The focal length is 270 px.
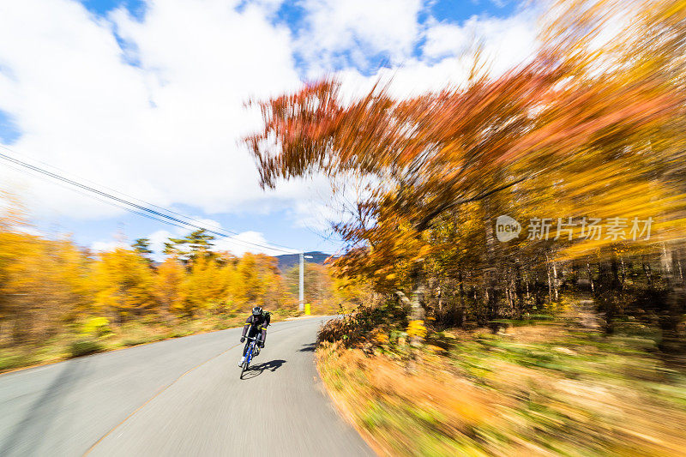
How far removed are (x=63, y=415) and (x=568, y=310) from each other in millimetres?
14727

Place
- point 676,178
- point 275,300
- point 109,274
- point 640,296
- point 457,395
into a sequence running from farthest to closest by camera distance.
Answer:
point 275,300 → point 109,274 → point 640,296 → point 457,395 → point 676,178

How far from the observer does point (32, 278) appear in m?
10.6

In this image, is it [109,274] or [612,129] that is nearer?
[612,129]

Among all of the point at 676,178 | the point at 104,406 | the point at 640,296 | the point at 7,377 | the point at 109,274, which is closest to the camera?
the point at 676,178

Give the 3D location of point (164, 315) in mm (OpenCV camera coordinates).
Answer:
(-13302, 6507, 20312)

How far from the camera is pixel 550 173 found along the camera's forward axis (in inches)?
123

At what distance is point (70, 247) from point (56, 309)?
2754 millimetres

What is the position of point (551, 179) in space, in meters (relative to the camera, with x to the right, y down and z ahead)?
(2.42, -0.57, 3.16)

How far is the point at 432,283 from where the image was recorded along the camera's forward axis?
757 centimetres

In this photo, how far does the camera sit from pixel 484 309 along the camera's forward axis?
13367mm

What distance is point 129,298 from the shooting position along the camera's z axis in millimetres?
17828

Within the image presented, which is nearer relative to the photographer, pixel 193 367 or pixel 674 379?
pixel 674 379

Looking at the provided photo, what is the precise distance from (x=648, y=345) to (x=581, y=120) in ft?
21.1

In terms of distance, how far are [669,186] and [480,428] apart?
3.15 metres

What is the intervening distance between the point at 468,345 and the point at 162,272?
2333 centimetres

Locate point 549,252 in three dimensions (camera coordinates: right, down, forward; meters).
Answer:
(3.53, 0.41, 4.68)

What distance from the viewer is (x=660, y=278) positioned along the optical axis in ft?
31.6

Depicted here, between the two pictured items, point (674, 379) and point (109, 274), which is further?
point (109, 274)

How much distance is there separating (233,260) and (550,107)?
33.2 m

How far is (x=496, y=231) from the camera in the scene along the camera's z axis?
5.30 meters

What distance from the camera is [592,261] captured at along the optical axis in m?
3.96

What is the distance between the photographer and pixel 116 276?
1722 cm
